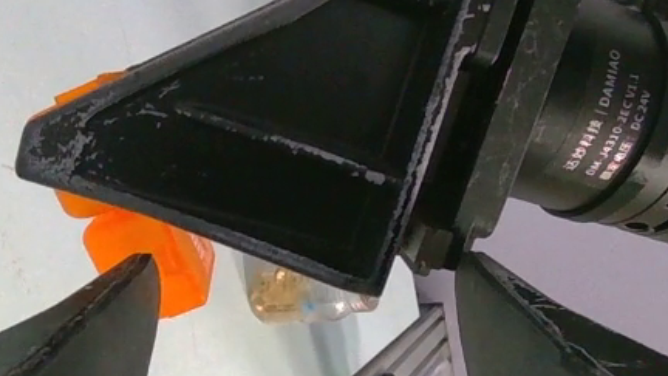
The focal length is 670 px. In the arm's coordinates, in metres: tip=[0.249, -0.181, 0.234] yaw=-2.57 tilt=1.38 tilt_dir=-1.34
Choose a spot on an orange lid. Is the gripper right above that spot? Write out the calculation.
Orange lid: at (124, 234)
Going straight down, the gripper lands at: (199, 277)
Gap right in the picture ≈ -0.017 m
Gap up in the picture ≈ 0.009 m
Picture right, in the arm's axes = (cos(yaw), sin(yaw)) = (cos(-2.57), sin(-2.57)) = (-0.841, -0.541)
Picture up, in the arm's axes = (-sin(yaw), cos(yaw)) = (0.541, -0.841)
Move = gap right × picture right + gap up × picture up = -0.017 × (-0.841, -0.541) + 0.009 × (0.541, -0.841) = (0.019, 0.002) m
Target = tip + move = (0.249, -0.181) + (0.019, 0.002) = (0.268, -0.179) m
Length of the move = √(0.019² + 0.002²) = 0.019 m
Lined up (within 0.02 m)? 0.019 < 0.02, so yes
